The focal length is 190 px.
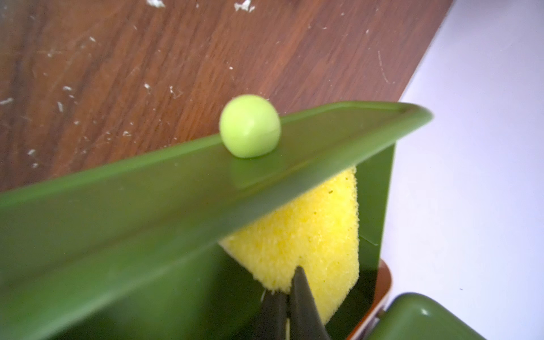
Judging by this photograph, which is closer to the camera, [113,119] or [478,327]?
[113,119]

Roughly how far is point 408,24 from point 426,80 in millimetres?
98

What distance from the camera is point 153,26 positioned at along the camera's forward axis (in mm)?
125

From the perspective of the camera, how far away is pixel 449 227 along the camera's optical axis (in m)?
0.28

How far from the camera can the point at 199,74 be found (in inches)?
6.06

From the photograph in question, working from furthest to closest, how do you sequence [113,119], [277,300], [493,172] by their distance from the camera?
[493,172], [113,119], [277,300]

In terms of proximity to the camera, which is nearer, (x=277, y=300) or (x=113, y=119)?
(x=277, y=300)

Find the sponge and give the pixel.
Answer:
(309, 235)

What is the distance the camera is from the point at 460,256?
0.27 metres

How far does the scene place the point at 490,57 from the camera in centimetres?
29.8

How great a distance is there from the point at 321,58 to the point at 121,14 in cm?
20.0

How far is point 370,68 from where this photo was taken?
0.32 m

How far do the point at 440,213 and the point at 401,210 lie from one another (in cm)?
5.1

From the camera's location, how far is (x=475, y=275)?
10.13 inches

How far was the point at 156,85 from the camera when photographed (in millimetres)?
138

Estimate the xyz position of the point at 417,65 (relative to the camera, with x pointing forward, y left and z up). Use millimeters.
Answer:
(360, -262, 184)

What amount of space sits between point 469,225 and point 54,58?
44.8 cm

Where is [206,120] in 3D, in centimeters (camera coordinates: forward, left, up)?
(17.3, 6.6, 4.1)
